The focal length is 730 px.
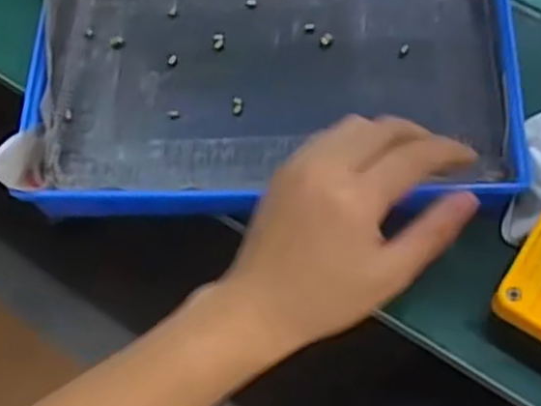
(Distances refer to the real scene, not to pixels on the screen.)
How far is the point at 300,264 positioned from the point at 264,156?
149 millimetres

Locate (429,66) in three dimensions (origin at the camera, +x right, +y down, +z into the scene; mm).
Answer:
(111, -96, 502)

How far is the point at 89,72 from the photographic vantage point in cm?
53.1

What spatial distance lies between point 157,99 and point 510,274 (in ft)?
0.89

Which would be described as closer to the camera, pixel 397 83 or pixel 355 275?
pixel 355 275

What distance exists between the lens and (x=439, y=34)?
51.2 cm

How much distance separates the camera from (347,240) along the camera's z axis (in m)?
0.35

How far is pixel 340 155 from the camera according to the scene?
36.4cm

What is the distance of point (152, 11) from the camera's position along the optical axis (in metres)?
0.55

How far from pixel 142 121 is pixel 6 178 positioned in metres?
0.10

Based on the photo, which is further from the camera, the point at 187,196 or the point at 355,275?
the point at 187,196

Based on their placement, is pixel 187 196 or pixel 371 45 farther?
pixel 371 45

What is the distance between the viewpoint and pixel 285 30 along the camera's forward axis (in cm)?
52.6

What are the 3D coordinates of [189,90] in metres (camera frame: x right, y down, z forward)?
(-0.056, -0.079, 0.515)

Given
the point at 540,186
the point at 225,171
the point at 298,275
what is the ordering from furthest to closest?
1. the point at 225,171
2. the point at 540,186
3. the point at 298,275

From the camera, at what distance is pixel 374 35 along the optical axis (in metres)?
0.52

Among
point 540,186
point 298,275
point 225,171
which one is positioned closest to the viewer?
point 298,275

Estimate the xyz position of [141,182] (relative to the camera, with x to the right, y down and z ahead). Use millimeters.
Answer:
(-85, -14, 490)

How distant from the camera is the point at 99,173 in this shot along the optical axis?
495mm

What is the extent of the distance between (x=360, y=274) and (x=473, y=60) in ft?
0.72

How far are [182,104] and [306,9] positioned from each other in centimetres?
11.7

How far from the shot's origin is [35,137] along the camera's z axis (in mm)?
481

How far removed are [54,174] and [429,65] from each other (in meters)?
0.27
